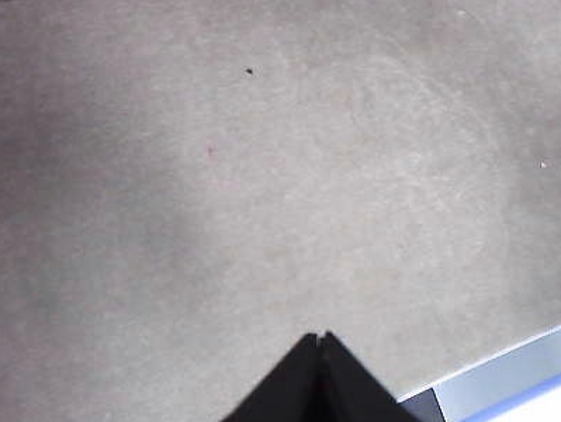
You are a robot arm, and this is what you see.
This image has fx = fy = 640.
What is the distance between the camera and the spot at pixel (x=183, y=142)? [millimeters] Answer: Depth: 316 millimeters.
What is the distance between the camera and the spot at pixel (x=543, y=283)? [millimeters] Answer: Depth: 359 millimeters.
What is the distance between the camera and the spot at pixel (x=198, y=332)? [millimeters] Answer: Depth: 295 millimeters.
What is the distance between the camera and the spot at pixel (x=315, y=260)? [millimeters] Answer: Depth: 321 millimeters.
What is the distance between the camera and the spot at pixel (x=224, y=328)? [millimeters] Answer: Depth: 299 millimeters.
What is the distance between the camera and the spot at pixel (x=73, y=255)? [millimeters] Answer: Depth: 288 millimeters.
